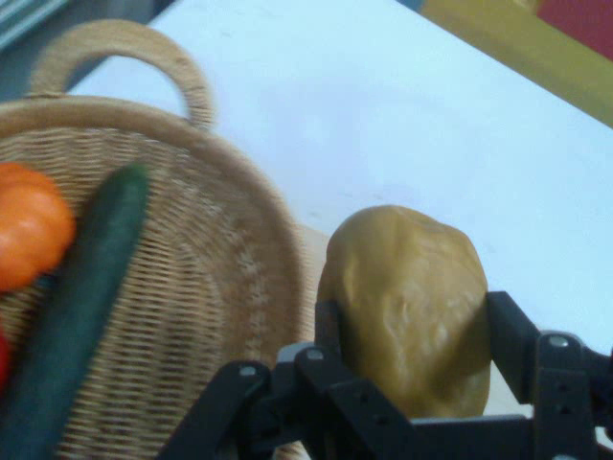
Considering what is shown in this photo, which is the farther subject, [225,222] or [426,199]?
[426,199]

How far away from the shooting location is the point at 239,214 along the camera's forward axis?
385mm

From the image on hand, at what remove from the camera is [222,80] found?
0.51m

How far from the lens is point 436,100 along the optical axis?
558 mm

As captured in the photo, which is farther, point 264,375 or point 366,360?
point 366,360

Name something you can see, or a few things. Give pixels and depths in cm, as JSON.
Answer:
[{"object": "cucumber", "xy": [72, 316], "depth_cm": 32.2}, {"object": "orange fruit", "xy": [30, 230], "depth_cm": 32.1}, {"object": "potato", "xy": [409, 309], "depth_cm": 16.6}]

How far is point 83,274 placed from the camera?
1.104ft

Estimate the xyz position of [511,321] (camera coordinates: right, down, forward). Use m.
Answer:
(0.055, 0.025, 0.158)

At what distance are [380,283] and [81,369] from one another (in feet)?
0.70

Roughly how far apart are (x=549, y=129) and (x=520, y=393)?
0.48 meters

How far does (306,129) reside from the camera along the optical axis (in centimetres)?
50.4

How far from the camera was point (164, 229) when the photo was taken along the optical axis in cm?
40.4

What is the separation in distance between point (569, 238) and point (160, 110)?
36.4 centimetres

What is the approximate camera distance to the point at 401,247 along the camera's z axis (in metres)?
0.18

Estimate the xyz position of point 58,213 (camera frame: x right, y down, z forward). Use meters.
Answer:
(-0.143, -0.009, 0.336)

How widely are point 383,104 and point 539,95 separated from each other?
0.18 meters

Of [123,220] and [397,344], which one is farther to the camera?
[123,220]

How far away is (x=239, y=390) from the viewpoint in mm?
124
